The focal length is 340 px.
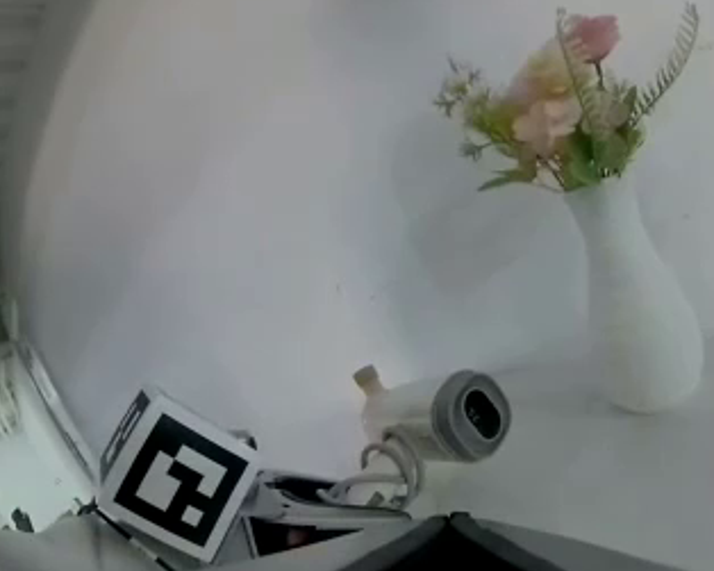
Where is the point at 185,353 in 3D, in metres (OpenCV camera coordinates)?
(-0.450, 0.162, 0.879)

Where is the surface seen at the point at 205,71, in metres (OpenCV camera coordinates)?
(-0.296, -0.400, 0.619)

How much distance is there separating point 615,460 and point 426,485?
18.4cm

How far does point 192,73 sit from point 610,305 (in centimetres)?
79.4

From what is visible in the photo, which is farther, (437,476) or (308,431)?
(308,431)

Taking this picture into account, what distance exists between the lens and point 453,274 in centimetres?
46.7

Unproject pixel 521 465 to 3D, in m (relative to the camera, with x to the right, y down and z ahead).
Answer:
(0.141, 0.158, 0.250)

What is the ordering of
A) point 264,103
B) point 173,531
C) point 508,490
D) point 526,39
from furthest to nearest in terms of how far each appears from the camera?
point 264,103 → point 526,39 → point 508,490 → point 173,531

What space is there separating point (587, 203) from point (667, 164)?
21.4cm

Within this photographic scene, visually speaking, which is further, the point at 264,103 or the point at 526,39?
the point at 264,103

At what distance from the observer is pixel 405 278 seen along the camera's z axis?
507 mm

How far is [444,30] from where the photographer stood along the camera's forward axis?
39.9cm

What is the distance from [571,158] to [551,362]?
301 millimetres

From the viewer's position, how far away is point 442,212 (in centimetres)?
45.6

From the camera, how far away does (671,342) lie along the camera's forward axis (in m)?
0.19

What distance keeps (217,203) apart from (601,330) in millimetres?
672

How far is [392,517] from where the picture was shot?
0.20 meters

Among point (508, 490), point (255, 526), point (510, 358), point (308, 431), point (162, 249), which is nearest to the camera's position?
point (255, 526)

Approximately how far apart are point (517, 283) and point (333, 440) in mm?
381

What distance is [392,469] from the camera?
0.25m

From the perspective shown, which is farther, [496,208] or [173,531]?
[496,208]

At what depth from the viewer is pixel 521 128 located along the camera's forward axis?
22.0cm

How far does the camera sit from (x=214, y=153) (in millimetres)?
648
